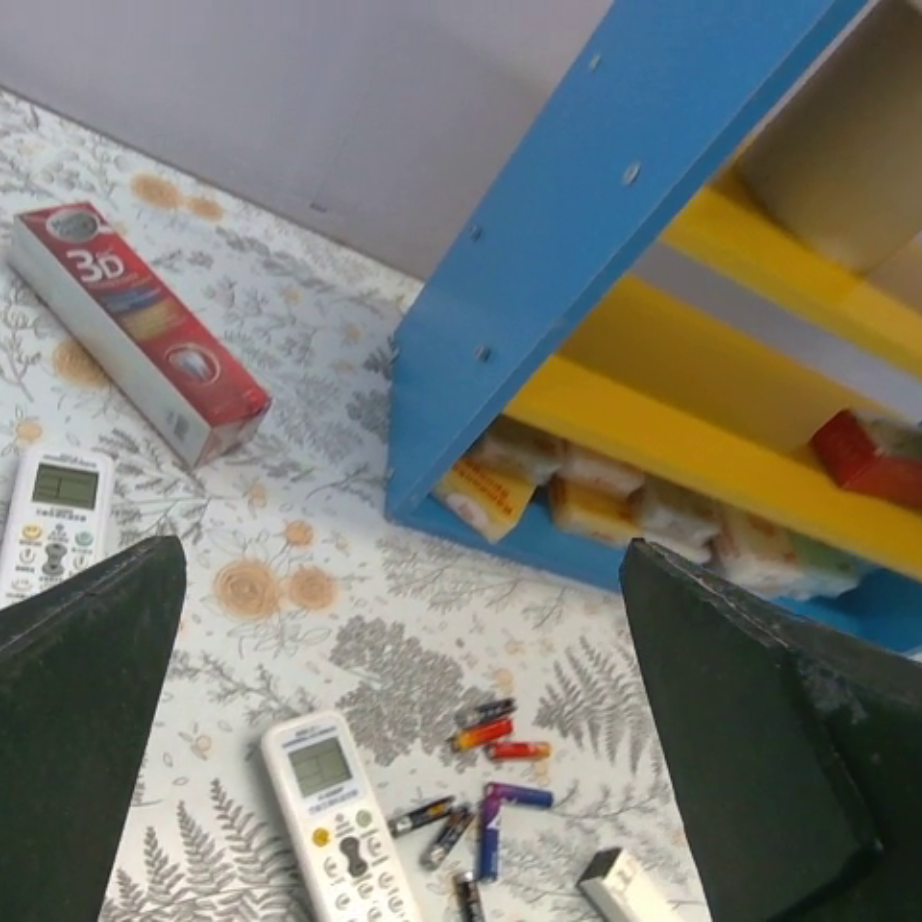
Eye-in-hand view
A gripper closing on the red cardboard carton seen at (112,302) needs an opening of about 65 mm.
